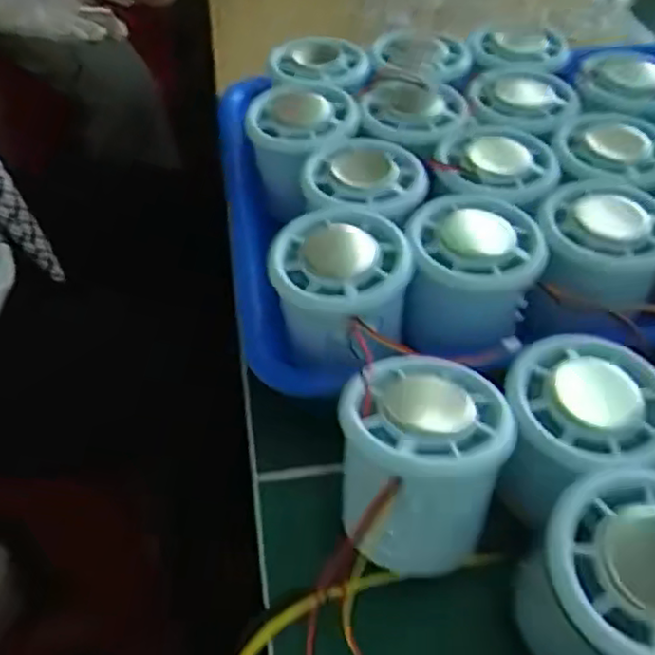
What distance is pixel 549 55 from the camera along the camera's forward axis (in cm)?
38.8

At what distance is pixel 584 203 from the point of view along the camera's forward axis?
0.299m

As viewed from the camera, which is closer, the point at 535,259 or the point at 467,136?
the point at 535,259

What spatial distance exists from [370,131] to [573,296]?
0.126 metres

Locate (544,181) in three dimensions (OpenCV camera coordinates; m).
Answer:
(0.096, -0.064, 0.309)

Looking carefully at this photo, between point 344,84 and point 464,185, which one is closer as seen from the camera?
point 464,185

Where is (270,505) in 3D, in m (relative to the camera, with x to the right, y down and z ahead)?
(-0.024, 0.076, 0.297)

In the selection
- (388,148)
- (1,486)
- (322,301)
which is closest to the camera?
(322,301)

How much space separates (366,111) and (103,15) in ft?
1.248

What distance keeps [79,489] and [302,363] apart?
36.3 centimetres

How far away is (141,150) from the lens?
1.000 meters

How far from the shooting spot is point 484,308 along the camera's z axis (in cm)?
28.5

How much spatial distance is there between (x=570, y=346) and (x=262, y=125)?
189mm

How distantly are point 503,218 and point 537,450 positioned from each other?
4.28 inches

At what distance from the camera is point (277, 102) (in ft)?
1.169

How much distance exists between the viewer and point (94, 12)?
2.008 ft

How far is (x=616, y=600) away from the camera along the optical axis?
191mm

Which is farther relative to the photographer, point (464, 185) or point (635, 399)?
point (464, 185)

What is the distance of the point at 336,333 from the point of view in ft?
0.879

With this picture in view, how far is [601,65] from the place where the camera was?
0.379 metres

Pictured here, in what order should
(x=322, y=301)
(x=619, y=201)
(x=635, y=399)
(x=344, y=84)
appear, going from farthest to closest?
(x=344, y=84) → (x=619, y=201) → (x=322, y=301) → (x=635, y=399)

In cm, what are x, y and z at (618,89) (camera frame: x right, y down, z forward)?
(15.3, -12.5, 36.6)

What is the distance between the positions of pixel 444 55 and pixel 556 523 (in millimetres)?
274
